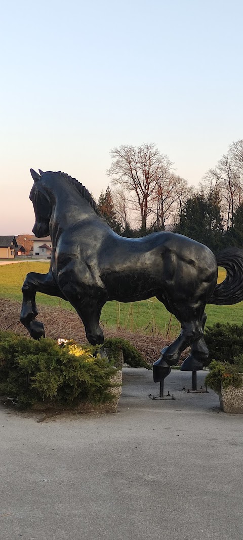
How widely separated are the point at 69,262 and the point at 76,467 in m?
2.04

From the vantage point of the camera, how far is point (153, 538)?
2.14 metres

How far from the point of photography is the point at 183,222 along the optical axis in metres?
39.8

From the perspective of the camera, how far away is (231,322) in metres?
12.6

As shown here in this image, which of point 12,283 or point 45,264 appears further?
point 45,264

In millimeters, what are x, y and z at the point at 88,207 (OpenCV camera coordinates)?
(-344, -647, 4785)

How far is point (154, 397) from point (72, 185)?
7.70ft

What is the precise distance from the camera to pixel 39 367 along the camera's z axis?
12.8 ft

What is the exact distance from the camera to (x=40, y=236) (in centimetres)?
527

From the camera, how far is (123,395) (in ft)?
15.8

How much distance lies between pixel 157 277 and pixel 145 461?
195 cm

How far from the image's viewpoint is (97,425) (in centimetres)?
370

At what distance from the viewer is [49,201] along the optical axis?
4.93m

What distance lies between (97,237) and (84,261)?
11.6 inches

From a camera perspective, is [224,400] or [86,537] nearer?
[86,537]

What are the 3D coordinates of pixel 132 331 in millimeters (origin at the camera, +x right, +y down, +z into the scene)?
(221, 1243, 9344)

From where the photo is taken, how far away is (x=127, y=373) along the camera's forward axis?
6.00 m

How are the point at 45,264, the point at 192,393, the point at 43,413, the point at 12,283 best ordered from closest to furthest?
the point at 43,413 < the point at 192,393 < the point at 12,283 < the point at 45,264

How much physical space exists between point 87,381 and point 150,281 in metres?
1.22

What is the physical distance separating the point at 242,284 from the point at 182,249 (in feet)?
3.23

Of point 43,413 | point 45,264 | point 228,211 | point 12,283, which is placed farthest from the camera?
point 228,211

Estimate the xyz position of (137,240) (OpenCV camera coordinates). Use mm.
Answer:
(162, -303, 4680)

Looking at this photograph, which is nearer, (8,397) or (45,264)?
(8,397)
